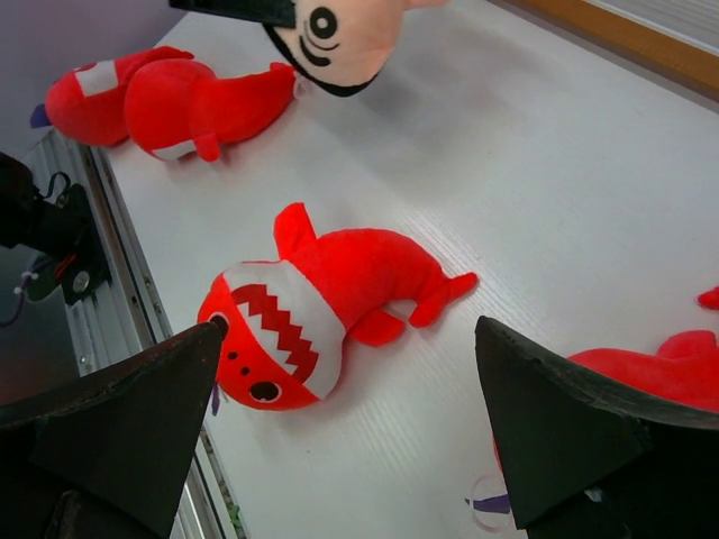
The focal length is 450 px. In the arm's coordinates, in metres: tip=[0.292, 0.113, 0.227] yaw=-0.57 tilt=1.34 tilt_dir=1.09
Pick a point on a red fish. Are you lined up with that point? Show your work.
Red fish: pixel (285, 313)
Where the gripper would land if lowered straight down: (466, 412)
Offset right in the picture ≈ -0.098 m
Offset up in the picture ≈ 0.061 m
Picture right, in the arm's axes = (cos(yaw), sin(yaw)) = (cos(-0.57), sin(-0.57)) = (0.842, -0.540)
Picture up, in the arm's axes = (-sin(yaw), cos(yaw)) = (0.540, 0.842)
Move = offset right · picture right + offset up · picture up = -0.098 · (0.842, -0.540) + 0.061 · (0.540, 0.842) = (-0.050, 0.104) m
New position = tip + move = (0.292, 0.113) + (-0.050, 0.104) = (0.242, 0.217) m
Distance to move = √((-0.050)² + 0.104²) = 0.115 m
Lined up (within 0.02 m)? 0.115 ≥ 0.02, so no
